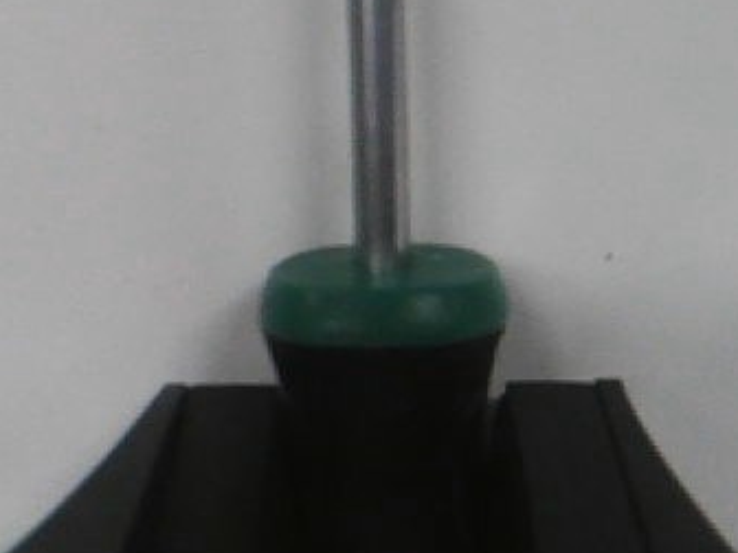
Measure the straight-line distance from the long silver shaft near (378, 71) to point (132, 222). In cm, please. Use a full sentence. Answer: The vector from the long silver shaft near (378, 71) to point (132, 222) has a length of 3.4 cm.
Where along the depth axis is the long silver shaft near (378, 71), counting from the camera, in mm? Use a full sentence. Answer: The distance from the camera to the long silver shaft near (378, 71) is 111 mm.
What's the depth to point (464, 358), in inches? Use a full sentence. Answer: Point (464, 358) lies at roughly 4.2 in from the camera.
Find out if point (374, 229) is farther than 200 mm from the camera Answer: No
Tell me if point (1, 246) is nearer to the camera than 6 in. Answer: Yes
